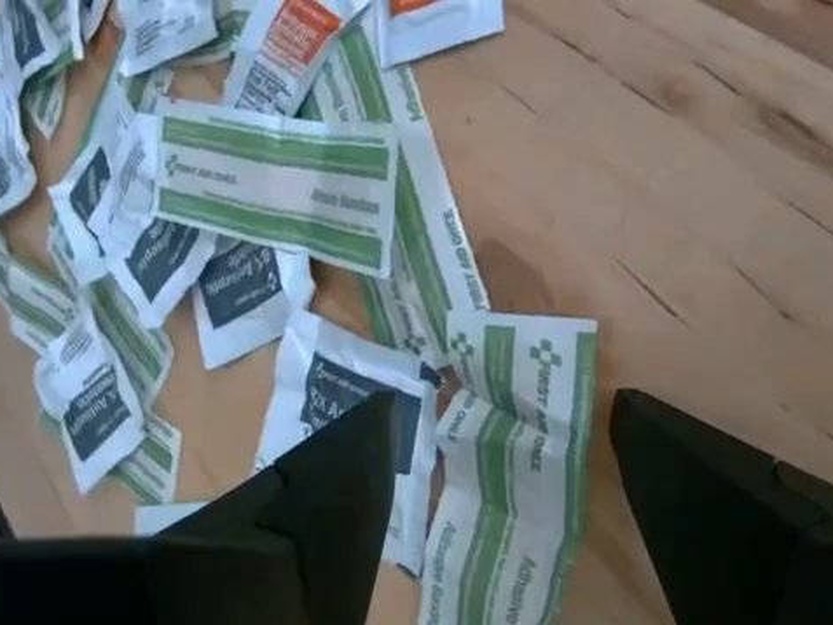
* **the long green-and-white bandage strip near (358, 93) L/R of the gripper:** Left.
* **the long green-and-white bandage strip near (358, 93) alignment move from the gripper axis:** Left 3.5 cm, up 5.8 cm.
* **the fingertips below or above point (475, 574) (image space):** Above.
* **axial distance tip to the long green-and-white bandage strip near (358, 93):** 5.3 cm.
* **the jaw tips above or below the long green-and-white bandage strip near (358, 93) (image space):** Below.
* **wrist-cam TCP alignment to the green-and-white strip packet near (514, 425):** Right 0.1 cm, down 0.9 cm.
